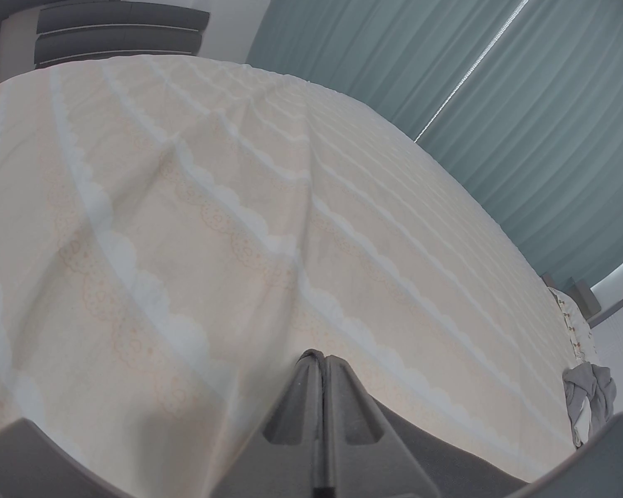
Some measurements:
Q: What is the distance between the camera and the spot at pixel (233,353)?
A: about 9.1 cm
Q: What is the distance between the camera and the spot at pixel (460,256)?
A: about 28.5 cm
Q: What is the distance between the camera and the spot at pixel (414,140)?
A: about 121.3 cm
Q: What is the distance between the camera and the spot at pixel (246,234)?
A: about 13.4 cm
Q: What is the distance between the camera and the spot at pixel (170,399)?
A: about 6.8 cm
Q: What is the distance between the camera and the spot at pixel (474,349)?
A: about 17.0 cm
